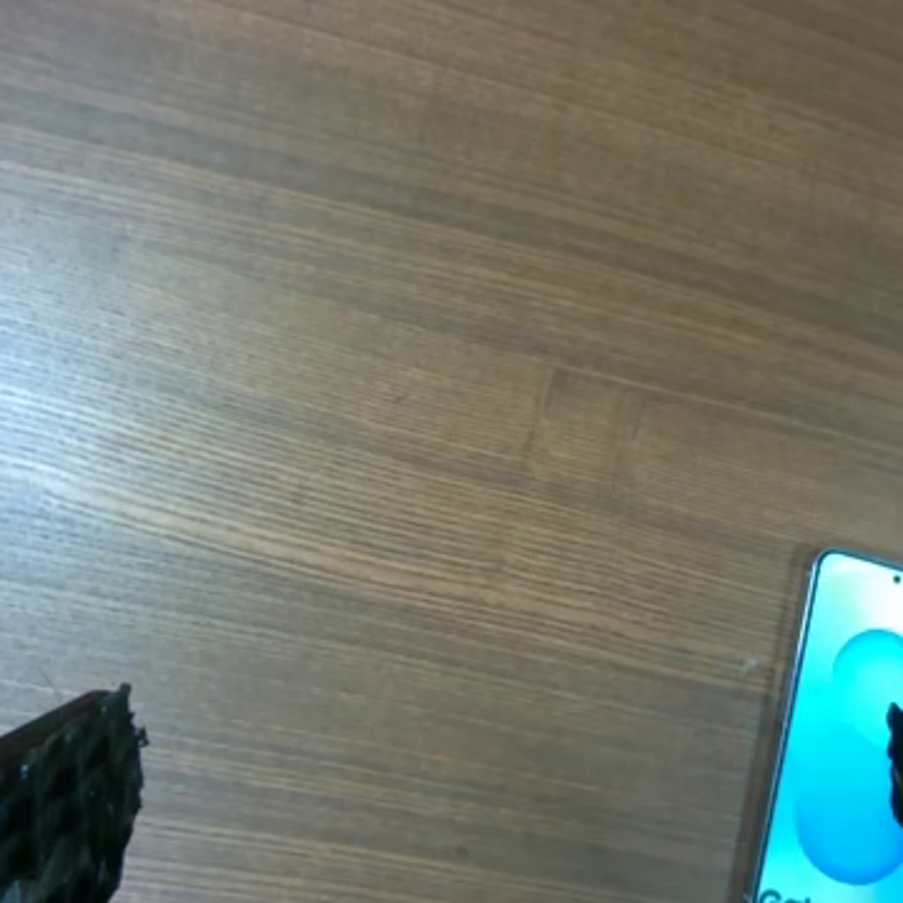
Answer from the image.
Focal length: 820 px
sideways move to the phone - right 0.140 meters
